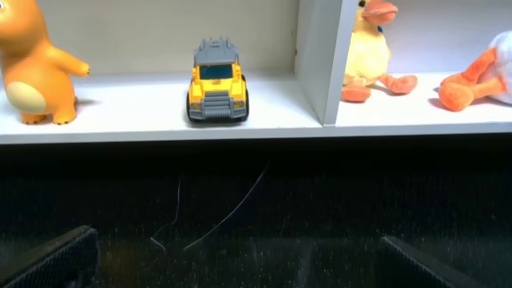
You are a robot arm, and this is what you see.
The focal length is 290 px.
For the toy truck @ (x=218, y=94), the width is 5.3 centimetres.
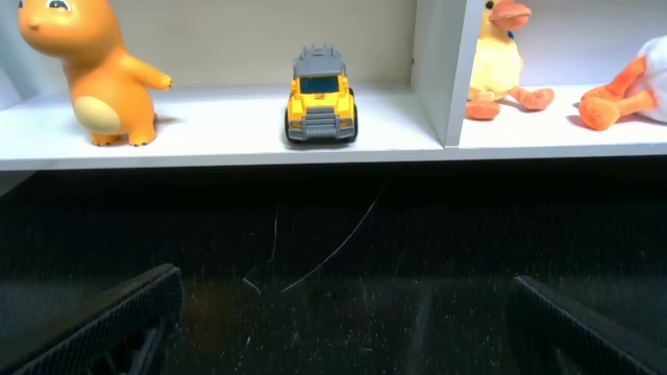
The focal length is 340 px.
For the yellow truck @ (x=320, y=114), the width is 5.3 centimetres.
